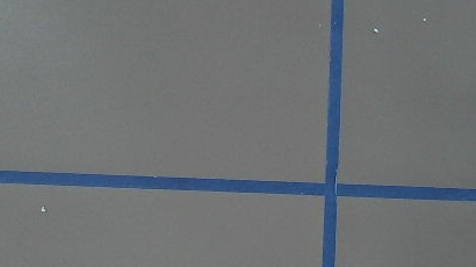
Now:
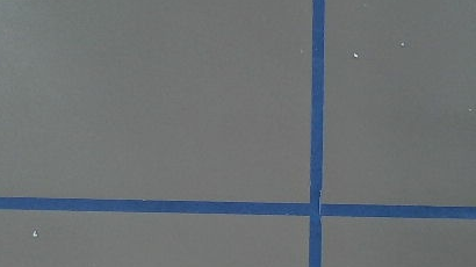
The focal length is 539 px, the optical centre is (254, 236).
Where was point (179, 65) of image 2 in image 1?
[193, 37]
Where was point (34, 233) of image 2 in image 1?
[42, 209]
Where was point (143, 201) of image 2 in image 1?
[154, 177]
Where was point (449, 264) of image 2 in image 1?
[467, 247]
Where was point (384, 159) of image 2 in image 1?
[403, 139]
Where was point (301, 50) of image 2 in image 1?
[319, 24]
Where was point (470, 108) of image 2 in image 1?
out of view
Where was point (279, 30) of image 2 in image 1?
[297, 3]
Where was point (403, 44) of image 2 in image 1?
[425, 20]
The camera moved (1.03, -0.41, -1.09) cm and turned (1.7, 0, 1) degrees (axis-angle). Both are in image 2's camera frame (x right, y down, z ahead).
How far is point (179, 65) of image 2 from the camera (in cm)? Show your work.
Same point in image 1: (193, 37)
Lens distortion: small
Corrected for the turn = (193, 37) rotated by (-1.7, 0, -1) degrees = (190, 56)
Shift in x = 190 - 179 = 11 px
Pixels from centre = 190 - 254 = -64 px
Depth = (focal length * move right - pixels from centre * move ahead) / shift = (539 * 1.03 - (-64) * (-1.09)) / 11 = (555.17 - 69.76) / 11 = 485.41 / 11 = 44.1 cm
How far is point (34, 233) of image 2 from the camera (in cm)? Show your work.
Same point in image 1: (42, 209)
Lens distortion: small
Corrected for the turn = (42, 209) rotated by (-1.7, 0, -1) degrees = (42, 229)
Shift in x = 42 - 34 = 8 px, too small to triangulate
Estimated depth ≈ 43.9 cm
